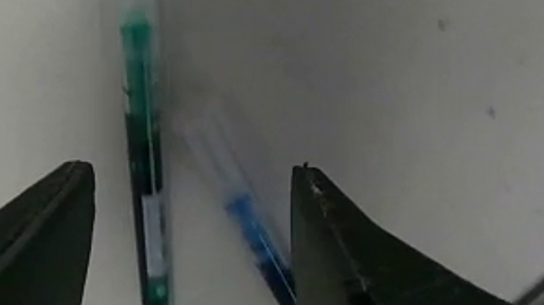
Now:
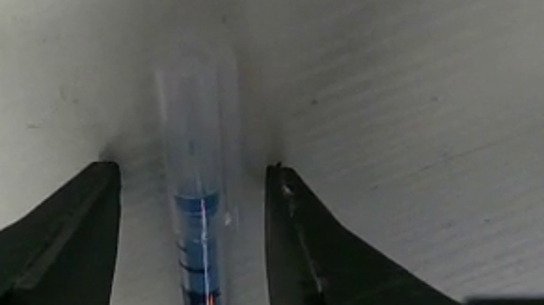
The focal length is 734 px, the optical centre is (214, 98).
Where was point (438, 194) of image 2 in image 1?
[391, 138]
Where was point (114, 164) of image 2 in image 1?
moved
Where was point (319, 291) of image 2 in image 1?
on the gripper
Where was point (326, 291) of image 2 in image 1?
on the gripper
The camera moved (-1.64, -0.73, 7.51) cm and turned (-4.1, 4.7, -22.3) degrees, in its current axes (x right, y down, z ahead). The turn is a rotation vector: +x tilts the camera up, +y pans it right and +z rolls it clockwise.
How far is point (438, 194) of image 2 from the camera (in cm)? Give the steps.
Match in image 1: (391, 138)
Lens distortion: small
Corrected for the turn = (391, 138) rotated by (4.1, -4.7, 22.3) degrees = (312, 138)
Disparity in x = 312 - 438 = -126 px
Pixels from centre = 312 - 214 = 98 px
Depth = (focal length * move right - pixels from centre * move ahead) / disparity = (734 * (-1.64) - 98 * 7.51) / (-126) = (-1203.76 - 735.98) / (-126) = -1939.74 / (-126) = 15.4 cm
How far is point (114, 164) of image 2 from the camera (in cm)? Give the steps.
Match in image 1: it moved, so can't triangulate
Estimated depth ~ 14.5 cm
